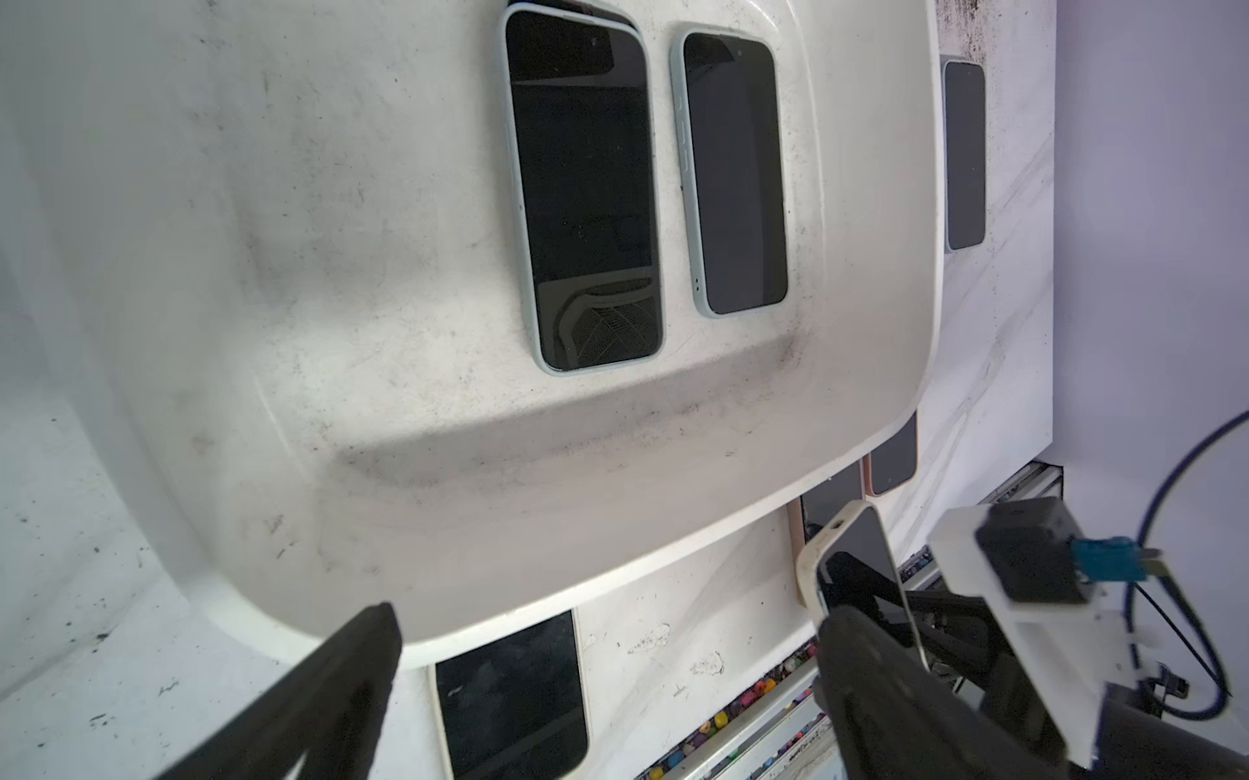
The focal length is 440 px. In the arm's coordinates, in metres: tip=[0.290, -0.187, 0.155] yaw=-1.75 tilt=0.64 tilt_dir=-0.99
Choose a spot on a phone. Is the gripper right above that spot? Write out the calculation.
Phone: pixel (722, 63)
Spot straight below the gripper: (485, 487)
Offset right in the image ≈ 0.137 m
Offset up in the image ≈ 0.219 m
Image right, in the arm's axes = (cos(yaw), sin(yaw)) = (cos(-1.75), sin(-1.75)) = (-0.178, -0.984)
Image up, in the arm's axes = (-sin(yaw), cos(yaw)) = (0.984, -0.178)
Move = offset right × image right + offset up × image up = 0.137 × (-0.178, -0.984) + 0.219 × (0.984, -0.178) = (0.191, -0.174) m
Target = tip + move = (0.290, -0.187) + (0.191, -0.174) = (0.481, -0.361) m
Distance to move = √(0.191² + (-0.174)²) = 0.258 m
Lined up (within 0.02 m)? 0.258 ≥ 0.02, so no
